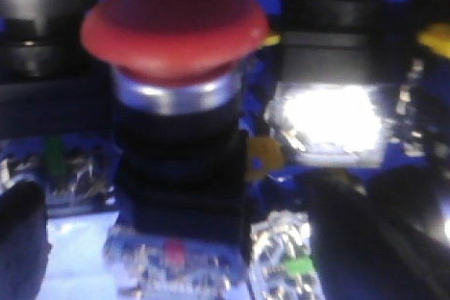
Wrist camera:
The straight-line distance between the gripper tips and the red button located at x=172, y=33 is 2 in.
